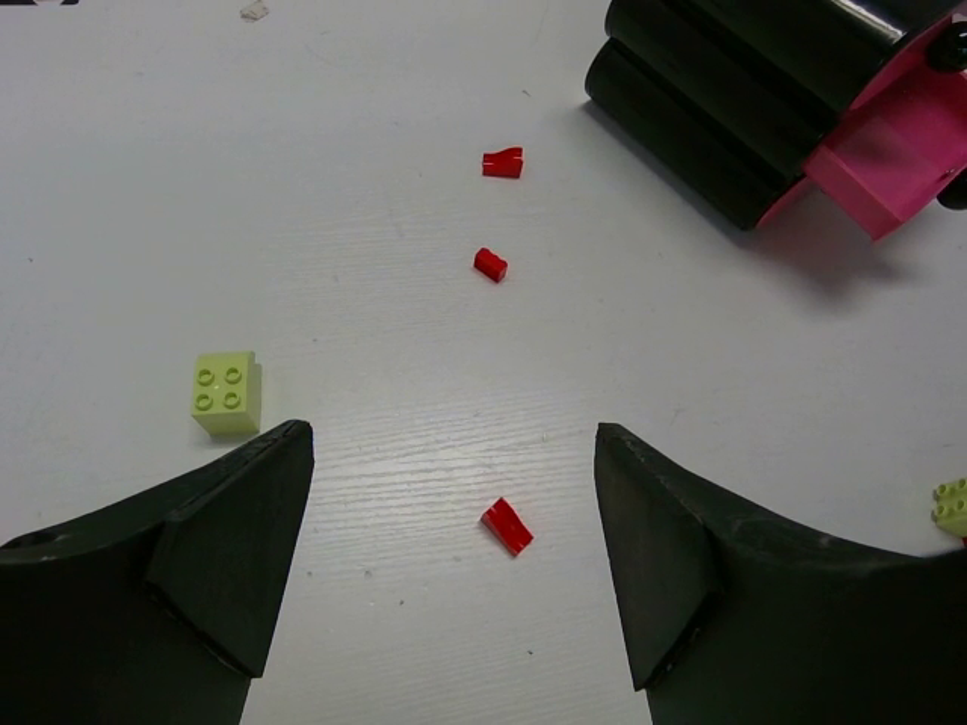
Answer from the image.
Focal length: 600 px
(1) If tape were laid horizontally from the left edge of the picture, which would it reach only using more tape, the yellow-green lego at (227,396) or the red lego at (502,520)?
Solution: The red lego.
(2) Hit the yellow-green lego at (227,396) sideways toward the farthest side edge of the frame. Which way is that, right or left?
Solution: Right.
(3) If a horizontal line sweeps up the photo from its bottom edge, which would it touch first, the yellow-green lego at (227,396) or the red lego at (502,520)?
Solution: The red lego.
